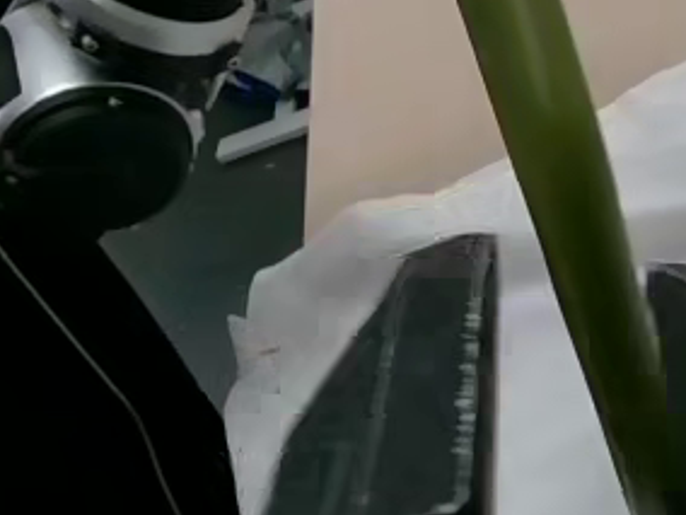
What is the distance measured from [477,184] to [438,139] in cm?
4.9

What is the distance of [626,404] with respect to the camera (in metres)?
0.084

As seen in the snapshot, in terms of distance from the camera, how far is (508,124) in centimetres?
8.5

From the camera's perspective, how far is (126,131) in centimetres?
32.5

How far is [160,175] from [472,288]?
0.272 metres

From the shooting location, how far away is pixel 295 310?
395 millimetres

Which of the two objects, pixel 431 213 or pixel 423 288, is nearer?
pixel 423 288

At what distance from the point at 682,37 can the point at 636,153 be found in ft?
0.248

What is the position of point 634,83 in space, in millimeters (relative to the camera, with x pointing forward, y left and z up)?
(394, -125, 75)

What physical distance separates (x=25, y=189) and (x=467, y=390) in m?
0.290

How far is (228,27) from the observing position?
0.323 metres

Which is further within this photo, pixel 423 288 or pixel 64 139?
pixel 64 139

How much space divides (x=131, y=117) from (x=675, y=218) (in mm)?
189

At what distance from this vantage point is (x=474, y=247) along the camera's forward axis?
0.298 feet

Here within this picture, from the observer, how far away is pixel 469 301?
8.2cm

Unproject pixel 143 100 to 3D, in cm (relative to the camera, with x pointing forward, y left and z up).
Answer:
(32.2, 6.3, 5.1)

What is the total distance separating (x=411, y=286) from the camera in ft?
0.279

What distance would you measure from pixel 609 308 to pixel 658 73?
33.4 cm

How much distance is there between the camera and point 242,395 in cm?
38.0

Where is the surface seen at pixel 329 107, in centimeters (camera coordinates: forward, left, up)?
(50.3, 0.5, 7.8)
